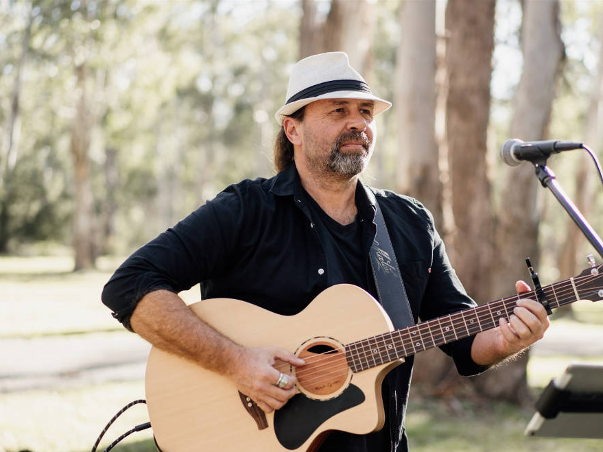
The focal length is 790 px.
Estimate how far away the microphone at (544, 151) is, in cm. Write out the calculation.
Edges: (501, 148), (583, 148)
Actual size across the view ≈ 30.3 cm
Apparent size = 583 - 501 = 82 px
Distance = focal length · actual size / apparent size = 790 · 30.3 / 82 = 291.9 cm
